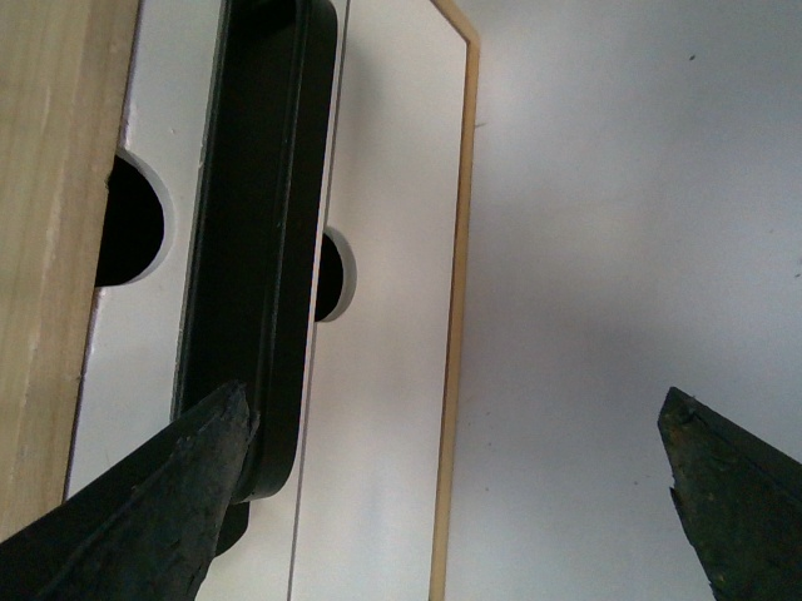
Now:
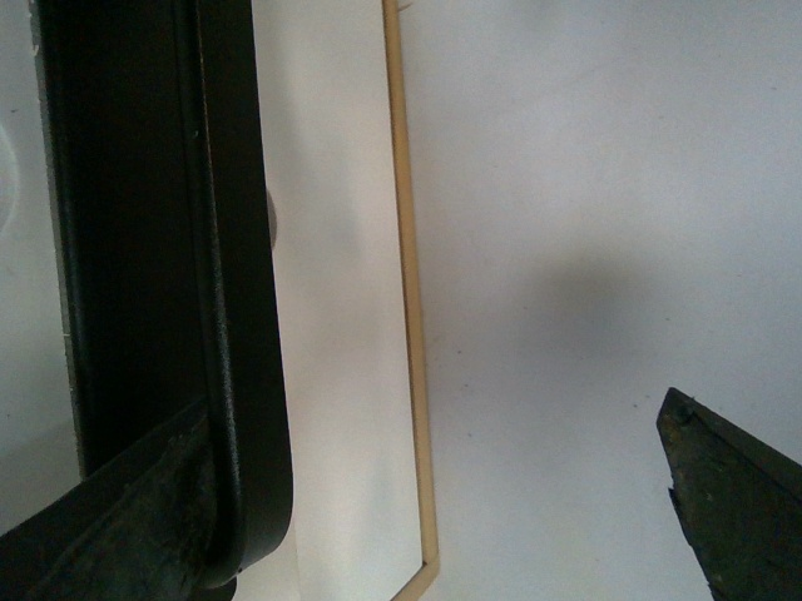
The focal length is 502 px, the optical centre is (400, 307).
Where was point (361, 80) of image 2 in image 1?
[437, 180]
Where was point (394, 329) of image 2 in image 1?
[434, 384]
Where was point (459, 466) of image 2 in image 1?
[474, 516]
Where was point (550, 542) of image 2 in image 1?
out of view
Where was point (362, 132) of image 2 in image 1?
[432, 219]
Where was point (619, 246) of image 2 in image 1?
[634, 340]
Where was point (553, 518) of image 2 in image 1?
[552, 578]
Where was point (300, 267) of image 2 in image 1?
[367, 318]
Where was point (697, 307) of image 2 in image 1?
hidden
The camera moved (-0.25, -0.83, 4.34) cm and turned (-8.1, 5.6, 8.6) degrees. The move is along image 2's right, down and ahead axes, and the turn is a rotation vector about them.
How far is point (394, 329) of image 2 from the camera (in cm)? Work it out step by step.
Same point in image 1: (434, 384)
Lens distortion: small
Without the rotation = (434, 384) rotated by (8.1, -5.6, -8.6) degrees = (391, 310)
Parallax in y = 310 - 329 = -19 px
Pixels from centre = 310 - 307 = 3 px
Depth = (focal length * move down - pixels from centre * move ahead) / parallax = (502 * (-0.83) - 3 * 4.34) / (-19) = (-416.66 - 13.02) / (-19) = -429.68 / (-19) = 22.6 cm
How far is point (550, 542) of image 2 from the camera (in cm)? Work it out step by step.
Same point in image 1: out of view, so can't triangulate
Depth ~ 22.4 cm
